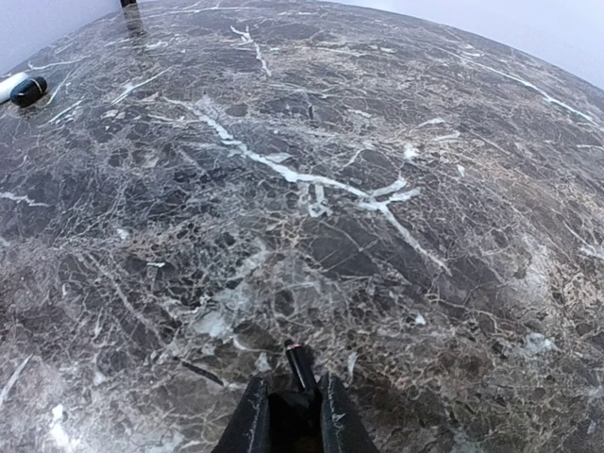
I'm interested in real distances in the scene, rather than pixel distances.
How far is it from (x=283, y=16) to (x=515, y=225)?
0.365 metres

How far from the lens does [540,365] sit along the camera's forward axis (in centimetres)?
9.4

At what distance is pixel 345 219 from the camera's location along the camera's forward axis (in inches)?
5.65

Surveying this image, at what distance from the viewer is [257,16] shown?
36.0 cm

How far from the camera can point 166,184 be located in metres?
0.163

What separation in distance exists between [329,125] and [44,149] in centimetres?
21.9

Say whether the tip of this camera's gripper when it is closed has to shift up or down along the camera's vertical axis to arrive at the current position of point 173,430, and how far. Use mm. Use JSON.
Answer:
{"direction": "down", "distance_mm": 17}

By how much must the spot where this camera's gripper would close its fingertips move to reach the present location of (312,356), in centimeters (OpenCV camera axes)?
(0.7, -0.7, 1.3)

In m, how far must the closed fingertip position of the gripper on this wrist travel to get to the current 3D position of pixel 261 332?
0.026

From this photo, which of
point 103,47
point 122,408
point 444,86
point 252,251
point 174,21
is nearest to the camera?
point 122,408

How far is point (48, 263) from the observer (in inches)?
5.23

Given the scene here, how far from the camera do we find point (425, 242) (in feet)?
0.440

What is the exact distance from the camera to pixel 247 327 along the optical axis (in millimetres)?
114

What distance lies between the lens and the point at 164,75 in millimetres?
255

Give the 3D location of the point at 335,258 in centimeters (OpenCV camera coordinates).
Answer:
(1.7, 1.3, 13.1)

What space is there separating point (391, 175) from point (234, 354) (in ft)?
0.376

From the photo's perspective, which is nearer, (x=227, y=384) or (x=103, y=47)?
(x=227, y=384)

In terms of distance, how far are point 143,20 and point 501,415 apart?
62.7 centimetres

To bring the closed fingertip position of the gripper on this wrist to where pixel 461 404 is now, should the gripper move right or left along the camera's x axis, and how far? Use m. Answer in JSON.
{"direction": "right", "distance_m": 0.059}

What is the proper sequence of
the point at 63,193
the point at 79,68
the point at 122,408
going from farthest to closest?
the point at 79,68, the point at 63,193, the point at 122,408

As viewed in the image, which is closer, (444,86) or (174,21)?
(444,86)

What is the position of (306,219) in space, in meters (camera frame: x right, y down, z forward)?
(0.006, -0.003, 0.144)

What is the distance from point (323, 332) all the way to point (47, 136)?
26.7 cm

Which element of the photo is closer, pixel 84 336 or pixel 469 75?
pixel 84 336

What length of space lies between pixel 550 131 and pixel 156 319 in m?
0.291

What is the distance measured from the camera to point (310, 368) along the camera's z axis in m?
0.102

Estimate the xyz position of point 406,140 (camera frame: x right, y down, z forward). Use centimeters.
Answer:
(6.7, -5.2, 17.9)
